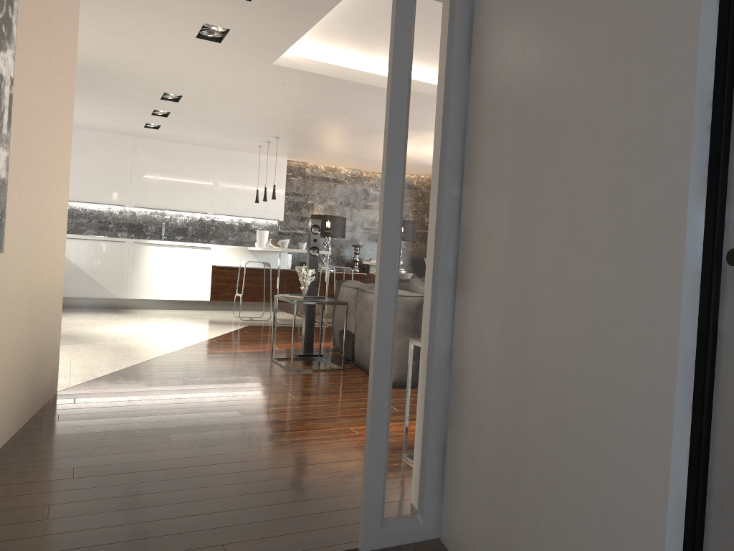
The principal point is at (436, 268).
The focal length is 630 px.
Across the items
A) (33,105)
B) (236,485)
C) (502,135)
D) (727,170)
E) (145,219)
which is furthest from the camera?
(145,219)

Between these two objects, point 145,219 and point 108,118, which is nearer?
point 108,118

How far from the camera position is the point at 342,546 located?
6.64 ft

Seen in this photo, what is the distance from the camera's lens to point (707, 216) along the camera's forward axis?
109 centimetres

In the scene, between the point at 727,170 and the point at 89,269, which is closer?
the point at 727,170

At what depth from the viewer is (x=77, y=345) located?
18.3 feet

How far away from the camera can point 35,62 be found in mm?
2935

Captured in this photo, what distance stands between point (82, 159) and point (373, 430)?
28.4 feet

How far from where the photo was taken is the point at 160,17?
14.3 feet

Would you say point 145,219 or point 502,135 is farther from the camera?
point 145,219

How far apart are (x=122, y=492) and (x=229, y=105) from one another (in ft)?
17.4

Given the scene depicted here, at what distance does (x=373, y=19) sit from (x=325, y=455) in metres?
3.19

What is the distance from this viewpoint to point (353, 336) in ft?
18.2

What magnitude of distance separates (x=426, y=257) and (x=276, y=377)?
302 cm

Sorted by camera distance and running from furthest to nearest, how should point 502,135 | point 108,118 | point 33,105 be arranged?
point 108,118
point 33,105
point 502,135

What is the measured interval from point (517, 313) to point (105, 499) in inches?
66.4

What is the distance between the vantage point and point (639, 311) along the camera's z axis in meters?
1.19

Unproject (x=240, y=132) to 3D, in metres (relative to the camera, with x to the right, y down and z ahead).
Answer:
(-2.60, -1.82, 8.37)

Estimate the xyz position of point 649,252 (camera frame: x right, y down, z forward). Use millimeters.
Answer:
(398, -30, 1178)

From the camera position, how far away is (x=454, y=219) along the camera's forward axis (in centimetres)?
212

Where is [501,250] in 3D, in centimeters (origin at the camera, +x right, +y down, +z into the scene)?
(18, -5, 179)

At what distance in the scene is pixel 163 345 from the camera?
5891 mm

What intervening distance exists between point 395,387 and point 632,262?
105 cm
